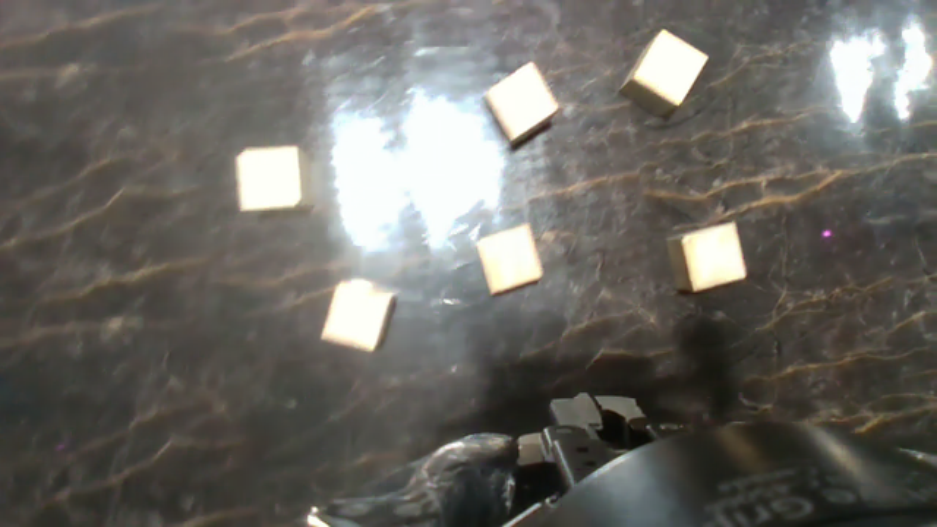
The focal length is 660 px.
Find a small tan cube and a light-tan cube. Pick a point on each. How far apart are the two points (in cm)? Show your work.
Small tan cube: at (671, 60), depth ≈ 36.5 cm
Light-tan cube: at (274, 180), depth ≈ 36.1 cm
Offset in the image plane ≈ 22.7 cm
Depth offset = 36.5 - 36.1 = 0.4 cm
Total distance = √(offset in the image plane² + depth offset²) = √(22.7² + 0.4²) = 22.7 cm
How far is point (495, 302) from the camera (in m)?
0.394
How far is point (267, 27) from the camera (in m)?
0.390
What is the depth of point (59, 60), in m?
0.386
